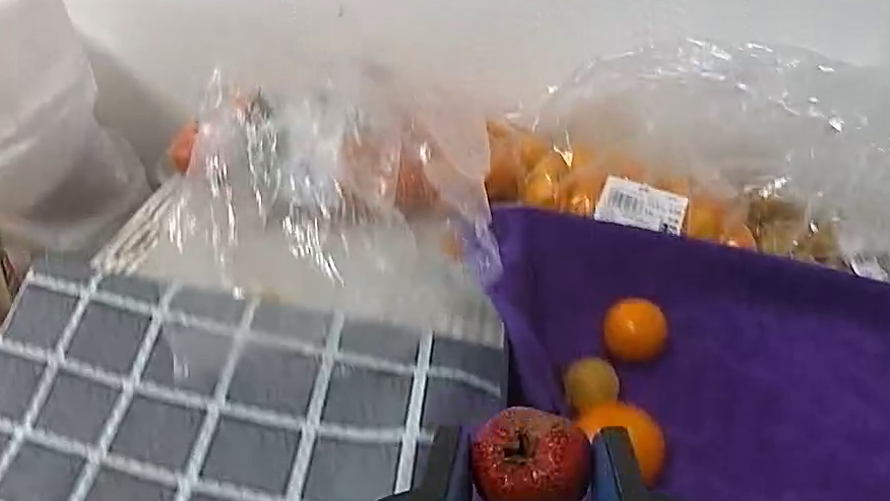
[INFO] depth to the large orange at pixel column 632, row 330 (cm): 29.9
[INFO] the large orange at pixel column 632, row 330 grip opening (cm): 3.2
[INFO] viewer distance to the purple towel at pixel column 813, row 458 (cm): 27.6
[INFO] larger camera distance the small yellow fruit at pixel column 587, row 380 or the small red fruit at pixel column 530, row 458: small yellow fruit
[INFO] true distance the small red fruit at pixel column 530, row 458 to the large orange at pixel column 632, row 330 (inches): 7.6
